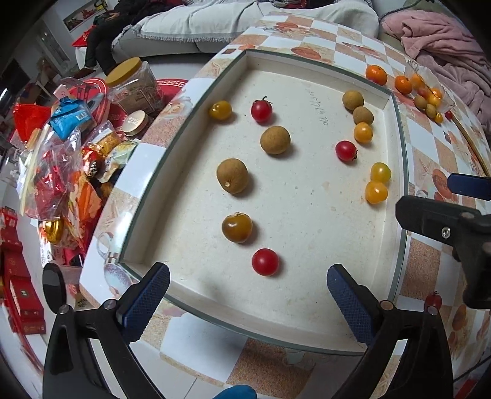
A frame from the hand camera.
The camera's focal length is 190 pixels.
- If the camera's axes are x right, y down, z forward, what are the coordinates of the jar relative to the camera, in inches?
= (-10.7, -11.9, 12.9)
